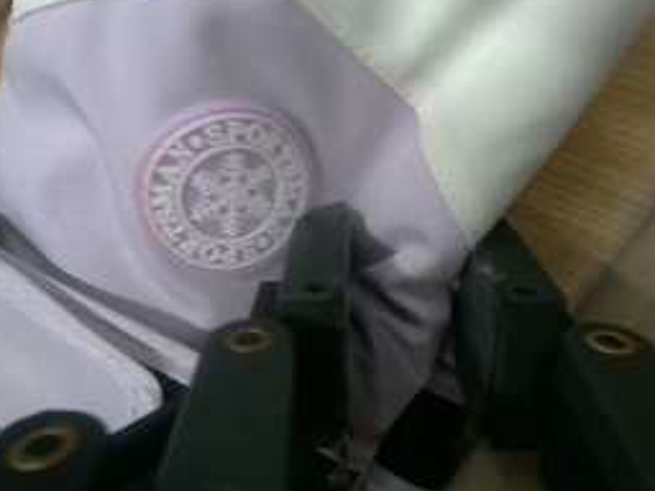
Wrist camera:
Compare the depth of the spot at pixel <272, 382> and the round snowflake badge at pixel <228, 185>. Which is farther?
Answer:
The round snowflake badge at pixel <228, 185>
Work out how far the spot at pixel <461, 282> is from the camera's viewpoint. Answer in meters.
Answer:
0.091 meters
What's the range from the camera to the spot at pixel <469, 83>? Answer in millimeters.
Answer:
85 millimeters
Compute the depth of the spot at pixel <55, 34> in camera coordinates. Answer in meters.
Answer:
0.086 meters
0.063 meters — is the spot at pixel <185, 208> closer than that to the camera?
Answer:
No
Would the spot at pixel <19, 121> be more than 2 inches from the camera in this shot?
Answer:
Yes
